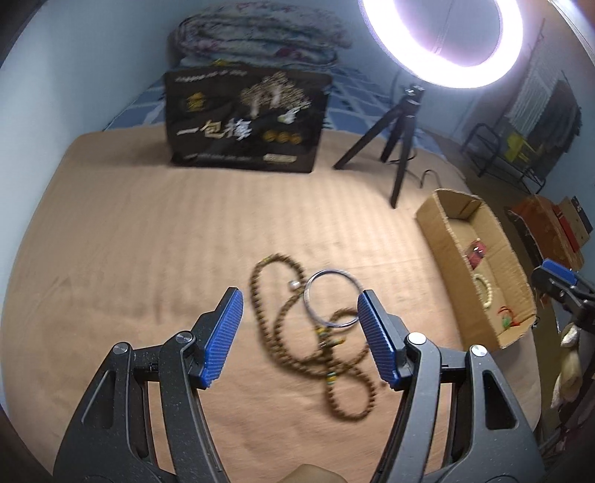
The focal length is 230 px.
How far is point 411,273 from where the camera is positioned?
0.938 ft

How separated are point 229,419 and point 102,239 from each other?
263 millimetres

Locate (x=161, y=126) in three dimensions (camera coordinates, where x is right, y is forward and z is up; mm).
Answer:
(-286, 377, 225)

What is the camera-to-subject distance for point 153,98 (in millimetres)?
505

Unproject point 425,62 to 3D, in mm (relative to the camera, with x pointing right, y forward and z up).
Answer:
(173, 208, 233)

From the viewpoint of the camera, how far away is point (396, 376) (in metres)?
0.061

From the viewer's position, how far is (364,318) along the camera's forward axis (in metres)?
0.101

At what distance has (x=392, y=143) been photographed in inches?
15.36

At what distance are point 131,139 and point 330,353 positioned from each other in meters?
0.496

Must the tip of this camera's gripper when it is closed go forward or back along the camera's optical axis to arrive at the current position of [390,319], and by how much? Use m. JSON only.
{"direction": "back", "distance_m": 0.045}

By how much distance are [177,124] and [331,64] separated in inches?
34.96

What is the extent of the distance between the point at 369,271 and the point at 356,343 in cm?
9.4

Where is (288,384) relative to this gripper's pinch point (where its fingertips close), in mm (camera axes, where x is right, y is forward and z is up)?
(-9, 52, -107)

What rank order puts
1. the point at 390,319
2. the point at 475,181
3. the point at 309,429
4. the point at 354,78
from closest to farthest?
the point at 390,319, the point at 309,429, the point at 354,78, the point at 475,181

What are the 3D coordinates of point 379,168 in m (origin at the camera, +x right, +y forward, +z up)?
(0.164, 0.426, 0.132)

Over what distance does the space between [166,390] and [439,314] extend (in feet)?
1.038

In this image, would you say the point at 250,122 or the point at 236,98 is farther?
the point at 250,122

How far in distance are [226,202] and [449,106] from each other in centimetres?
210.4

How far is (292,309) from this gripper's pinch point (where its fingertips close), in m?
0.109

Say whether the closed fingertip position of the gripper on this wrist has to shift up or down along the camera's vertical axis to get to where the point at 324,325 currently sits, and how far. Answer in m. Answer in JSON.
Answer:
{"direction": "down", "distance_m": 0.061}

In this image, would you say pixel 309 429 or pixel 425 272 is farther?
pixel 425 272

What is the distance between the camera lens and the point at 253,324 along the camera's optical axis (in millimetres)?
212

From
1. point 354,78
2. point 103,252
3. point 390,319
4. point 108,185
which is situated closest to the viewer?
point 390,319

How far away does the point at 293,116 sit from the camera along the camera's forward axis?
29.9 cm

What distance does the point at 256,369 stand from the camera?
0.186m

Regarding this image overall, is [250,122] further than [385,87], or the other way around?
[385,87]

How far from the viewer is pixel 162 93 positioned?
1.738 feet
